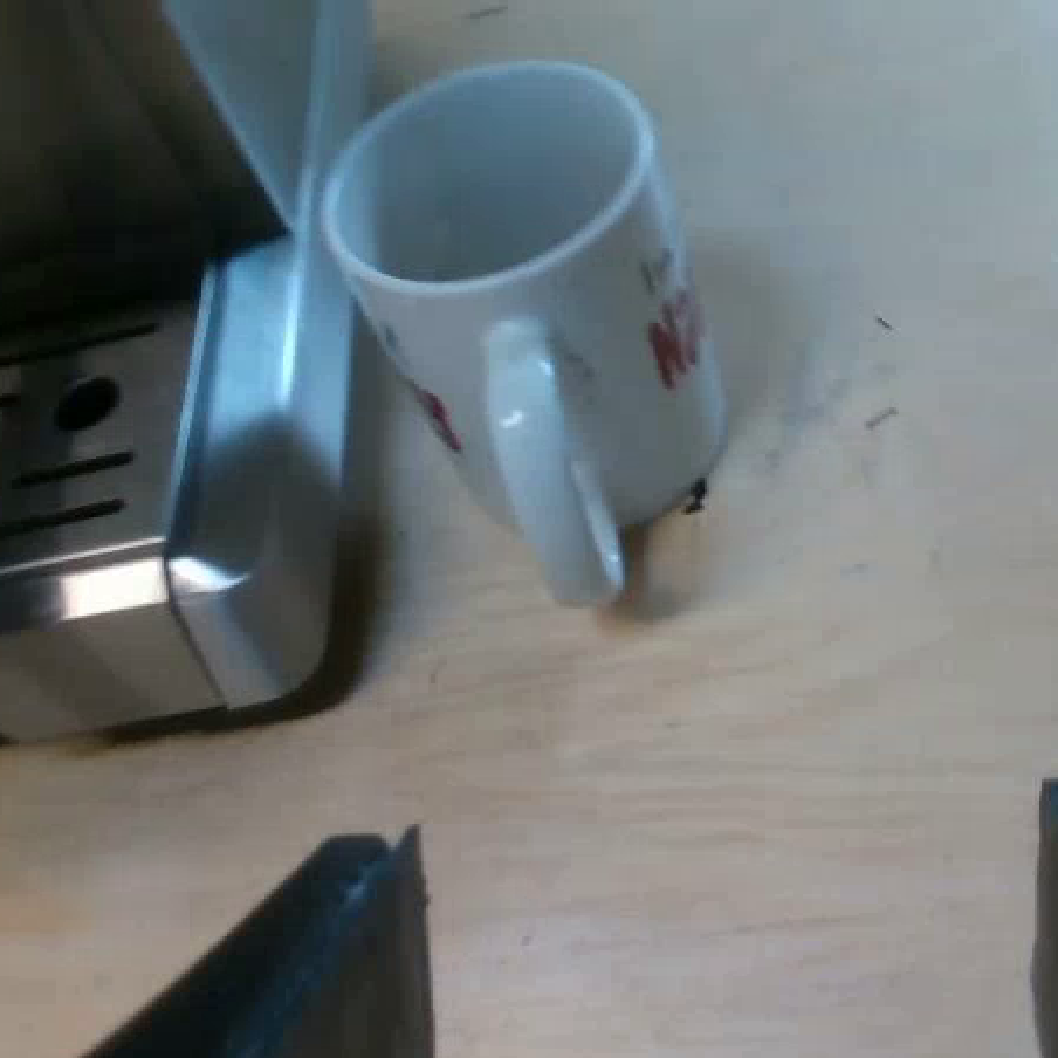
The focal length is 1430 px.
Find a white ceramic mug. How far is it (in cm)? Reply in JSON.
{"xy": [525, 282], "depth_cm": 31.8}
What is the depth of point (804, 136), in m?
0.47
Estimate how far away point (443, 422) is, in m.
0.37
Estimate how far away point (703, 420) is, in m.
0.39
